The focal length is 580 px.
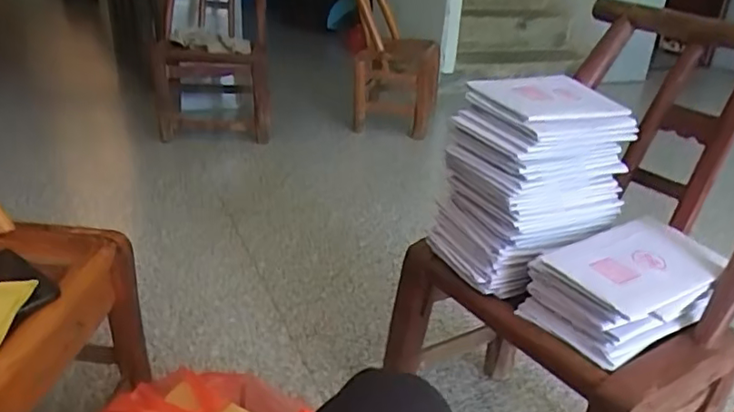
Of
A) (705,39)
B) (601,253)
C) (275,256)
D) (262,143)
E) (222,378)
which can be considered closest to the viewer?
(601,253)

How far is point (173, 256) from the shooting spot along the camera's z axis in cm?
142.8

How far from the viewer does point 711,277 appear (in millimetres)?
686

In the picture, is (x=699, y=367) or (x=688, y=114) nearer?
(x=699, y=367)

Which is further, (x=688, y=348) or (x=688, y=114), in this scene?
(x=688, y=114)

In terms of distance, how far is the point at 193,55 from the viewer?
1927mm

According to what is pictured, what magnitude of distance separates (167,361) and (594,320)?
0.771 m

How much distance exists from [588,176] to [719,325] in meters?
0.231

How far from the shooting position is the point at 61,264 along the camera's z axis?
2.571 ft

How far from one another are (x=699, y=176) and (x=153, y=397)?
2.583 feet

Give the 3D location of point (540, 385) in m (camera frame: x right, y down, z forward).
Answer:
(0.313, 0.324, 1.052)

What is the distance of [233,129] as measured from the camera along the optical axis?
6.408 ft

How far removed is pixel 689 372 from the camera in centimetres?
63.7

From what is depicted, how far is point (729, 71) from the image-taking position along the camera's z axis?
2.531 feet

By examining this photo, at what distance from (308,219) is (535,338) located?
3.327 feet

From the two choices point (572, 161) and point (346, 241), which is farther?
point (346, 241)

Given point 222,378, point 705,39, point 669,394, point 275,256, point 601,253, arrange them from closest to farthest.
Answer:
1. point 669,394
2. point 601,253
3. point 705,39
4. point 222,378
5. point 275,256

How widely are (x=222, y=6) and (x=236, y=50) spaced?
0.329 metres

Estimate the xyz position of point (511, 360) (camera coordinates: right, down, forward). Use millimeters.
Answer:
(262, 280, 1053)

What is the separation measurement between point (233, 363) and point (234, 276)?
0.851 feet

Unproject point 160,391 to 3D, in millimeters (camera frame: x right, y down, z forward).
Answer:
(-286, 257, 806)

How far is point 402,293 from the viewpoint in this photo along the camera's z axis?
0.868 meters

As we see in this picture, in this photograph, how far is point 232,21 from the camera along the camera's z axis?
2.041 m
